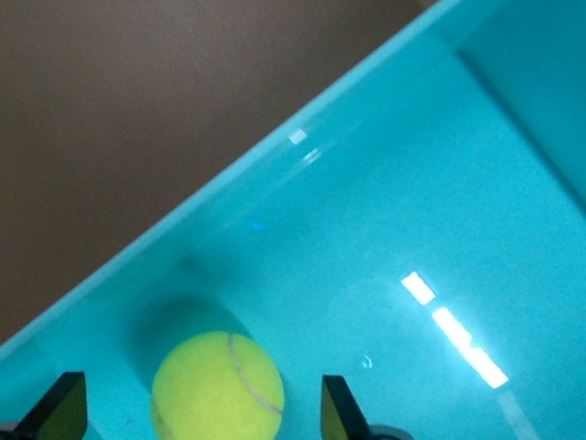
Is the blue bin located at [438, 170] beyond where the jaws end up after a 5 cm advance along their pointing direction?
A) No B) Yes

B) Yes

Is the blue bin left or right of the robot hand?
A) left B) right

B) right

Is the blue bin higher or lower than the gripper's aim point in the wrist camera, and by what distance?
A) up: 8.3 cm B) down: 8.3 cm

A) up: 8.3 cm

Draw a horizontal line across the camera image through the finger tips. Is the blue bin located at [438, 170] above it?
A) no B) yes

B) yes

